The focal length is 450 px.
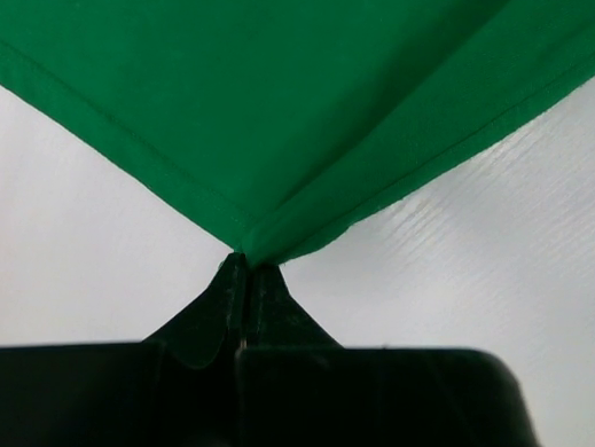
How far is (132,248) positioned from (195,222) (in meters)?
0.046

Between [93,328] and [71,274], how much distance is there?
4.0 centimetres

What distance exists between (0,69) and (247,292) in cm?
18.7

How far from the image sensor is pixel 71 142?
0.218m

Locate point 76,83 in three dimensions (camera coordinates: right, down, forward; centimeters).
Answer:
(-10.3, -6.5, 20.0)

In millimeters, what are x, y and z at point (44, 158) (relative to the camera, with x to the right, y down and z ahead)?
(-133, -34, 227)

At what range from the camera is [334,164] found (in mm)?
192

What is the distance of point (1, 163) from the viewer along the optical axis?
0.768ft

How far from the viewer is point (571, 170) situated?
17.2 centimetres

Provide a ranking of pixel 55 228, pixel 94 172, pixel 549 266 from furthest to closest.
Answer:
pixel 55 228, pixel 94 172, pixel 549 266

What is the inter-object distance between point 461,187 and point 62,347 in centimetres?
17.4

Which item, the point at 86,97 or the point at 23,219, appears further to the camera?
the point at 23,219

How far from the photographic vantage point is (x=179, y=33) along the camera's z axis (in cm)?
17.9

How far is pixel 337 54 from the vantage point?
172 mm

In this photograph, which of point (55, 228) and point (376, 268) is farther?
point (55, 228)

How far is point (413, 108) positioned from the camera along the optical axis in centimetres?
17.7

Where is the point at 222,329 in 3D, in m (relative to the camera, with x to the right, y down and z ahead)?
(-0.014, 0.020, 0.084)

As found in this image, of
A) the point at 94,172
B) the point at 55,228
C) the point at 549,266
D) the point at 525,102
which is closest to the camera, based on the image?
the point at 525,102

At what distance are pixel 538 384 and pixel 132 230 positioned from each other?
0.216m

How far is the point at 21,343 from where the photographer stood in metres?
0.302

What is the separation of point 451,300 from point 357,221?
58 millimetres

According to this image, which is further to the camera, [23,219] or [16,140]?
[23,219]

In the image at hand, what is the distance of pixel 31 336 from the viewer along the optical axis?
0.970 feet
